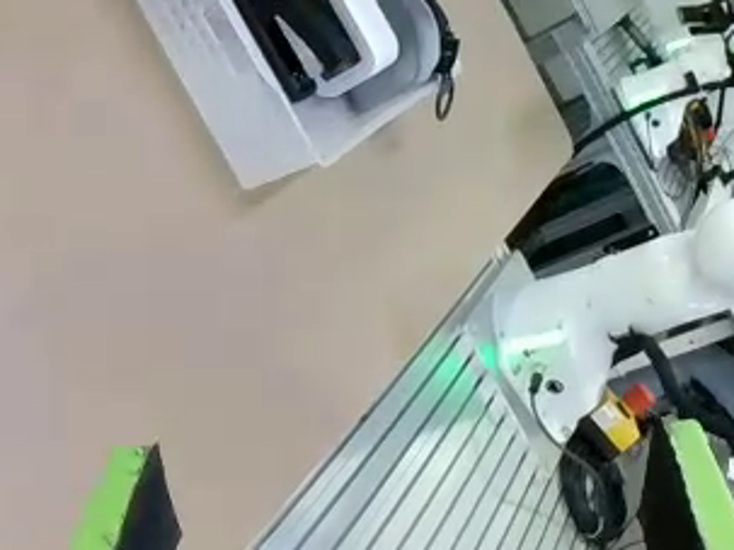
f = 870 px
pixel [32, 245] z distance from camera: 0.452m
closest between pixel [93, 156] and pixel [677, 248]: Pixel [93, 156]
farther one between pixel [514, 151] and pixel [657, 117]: Pixel [657, 117]
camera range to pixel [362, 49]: 0.686m
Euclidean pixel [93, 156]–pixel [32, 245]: 0.081m
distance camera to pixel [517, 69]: 1.137m
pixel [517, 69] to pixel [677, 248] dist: 0.323m
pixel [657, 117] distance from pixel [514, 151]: 1.350m
